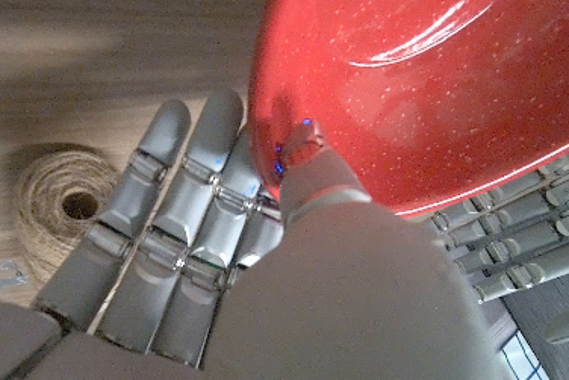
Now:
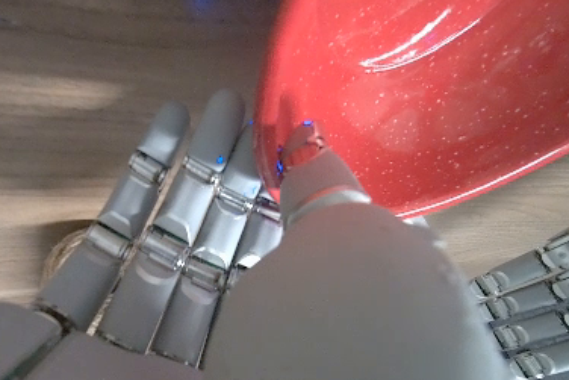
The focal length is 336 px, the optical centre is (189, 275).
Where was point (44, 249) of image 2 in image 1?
[13, 181]
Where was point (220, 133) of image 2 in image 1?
moved
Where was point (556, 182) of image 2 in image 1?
hidden
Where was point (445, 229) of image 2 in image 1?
hidden
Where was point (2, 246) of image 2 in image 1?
out of view
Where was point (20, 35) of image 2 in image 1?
out of view
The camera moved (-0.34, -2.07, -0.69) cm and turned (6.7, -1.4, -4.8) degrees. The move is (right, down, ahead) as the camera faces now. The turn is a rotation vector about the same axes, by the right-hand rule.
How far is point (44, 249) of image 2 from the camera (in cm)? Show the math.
In image 1: (13, 181)
Lens distortion: small, but non-square pixels can throw off triangulation
Depth by eye ~ 22.0 cm
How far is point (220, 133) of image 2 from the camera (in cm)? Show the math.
In image 1: it moved, so can't triangulate
Depth by eye ~ 11.3 cm
